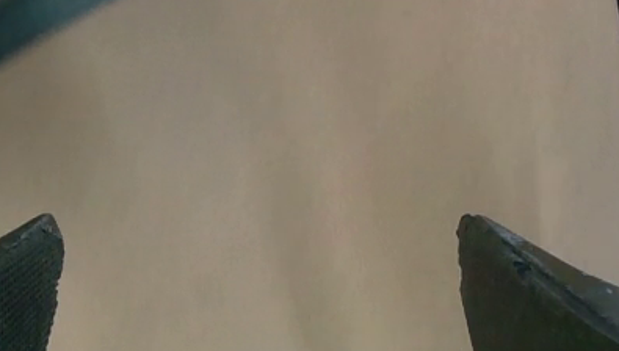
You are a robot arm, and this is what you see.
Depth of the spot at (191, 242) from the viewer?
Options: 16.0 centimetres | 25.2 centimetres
25.2 centimetres

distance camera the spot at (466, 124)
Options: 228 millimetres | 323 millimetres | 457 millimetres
323 millimetres

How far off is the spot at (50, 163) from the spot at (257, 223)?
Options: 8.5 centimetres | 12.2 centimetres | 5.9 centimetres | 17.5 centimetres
8.5 centimetres

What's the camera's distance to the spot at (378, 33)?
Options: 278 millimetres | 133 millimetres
278 millimetres

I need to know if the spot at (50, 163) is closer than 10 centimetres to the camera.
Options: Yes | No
No

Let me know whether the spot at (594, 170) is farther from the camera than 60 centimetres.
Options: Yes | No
No

